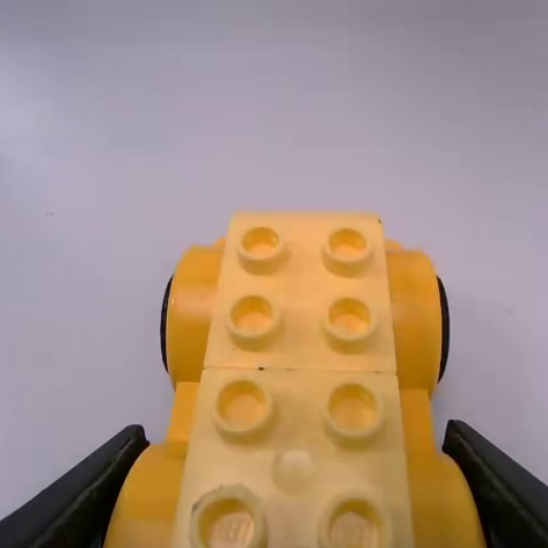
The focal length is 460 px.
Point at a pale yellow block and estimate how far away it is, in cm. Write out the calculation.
Location: (290, 445)
Edges: (187, 462), (404, 462)
Apparent size = 404 - 187 = 217 px
Physical size ≈ 3.2 cm
Depth = focal length · physical size / apparent size = 460 · 3.2 / 217 = 6.8 cm
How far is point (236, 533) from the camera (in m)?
0.06
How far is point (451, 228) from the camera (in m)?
0.14
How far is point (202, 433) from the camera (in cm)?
6.8
